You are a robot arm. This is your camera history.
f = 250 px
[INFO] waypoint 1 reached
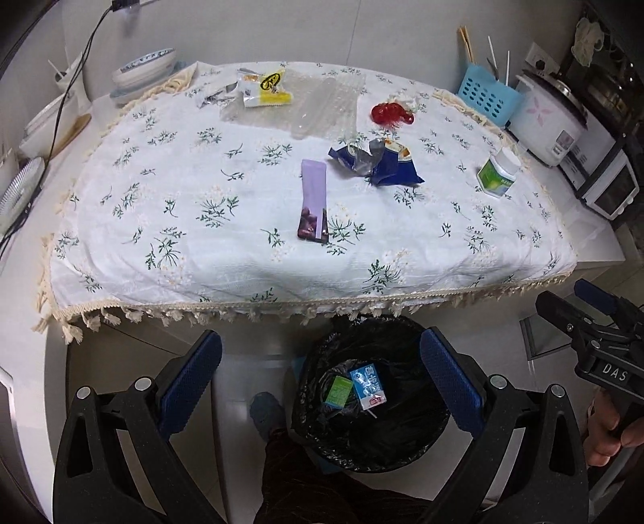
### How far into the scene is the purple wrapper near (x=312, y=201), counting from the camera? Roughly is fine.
22 cm.

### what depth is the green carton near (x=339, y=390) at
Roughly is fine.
54 cm.

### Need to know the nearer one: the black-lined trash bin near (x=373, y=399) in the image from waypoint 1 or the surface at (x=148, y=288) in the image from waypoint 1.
The surface at (x=148, y=288) in the image from waypoint 1.

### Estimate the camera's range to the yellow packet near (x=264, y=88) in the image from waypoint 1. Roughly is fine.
31 cm.

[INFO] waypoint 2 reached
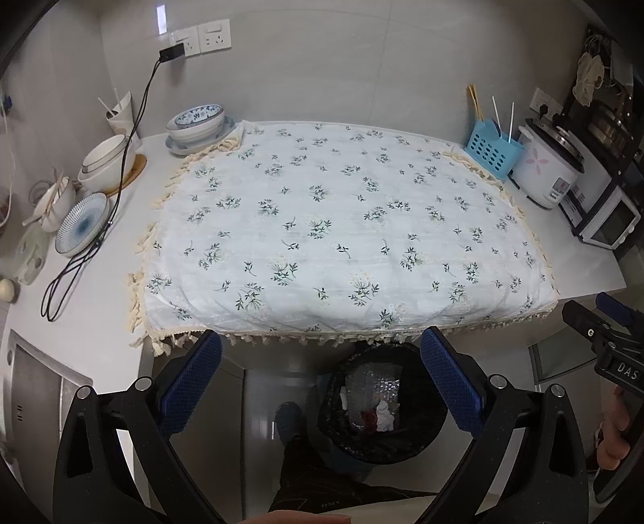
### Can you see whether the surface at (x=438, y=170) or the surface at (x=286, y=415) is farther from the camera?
The surface at (x=286, y=415).

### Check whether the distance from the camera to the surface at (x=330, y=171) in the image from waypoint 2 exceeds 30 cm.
Yes.

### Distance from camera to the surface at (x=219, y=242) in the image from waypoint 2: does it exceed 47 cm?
No.

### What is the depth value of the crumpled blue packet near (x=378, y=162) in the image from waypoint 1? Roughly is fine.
22 cm.

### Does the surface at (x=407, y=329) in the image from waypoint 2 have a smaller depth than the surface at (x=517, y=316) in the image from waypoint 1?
Yes.

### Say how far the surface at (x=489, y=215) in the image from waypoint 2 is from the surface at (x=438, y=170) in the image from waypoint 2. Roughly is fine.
17 cm.

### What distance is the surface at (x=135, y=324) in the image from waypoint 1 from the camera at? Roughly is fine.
36 cm.

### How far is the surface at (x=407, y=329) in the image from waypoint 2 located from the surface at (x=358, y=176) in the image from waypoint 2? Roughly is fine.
31 cm.

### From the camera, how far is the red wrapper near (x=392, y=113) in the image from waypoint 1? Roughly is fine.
32 cm.

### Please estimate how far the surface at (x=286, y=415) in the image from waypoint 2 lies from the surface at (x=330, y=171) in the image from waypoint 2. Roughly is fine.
92 cm.

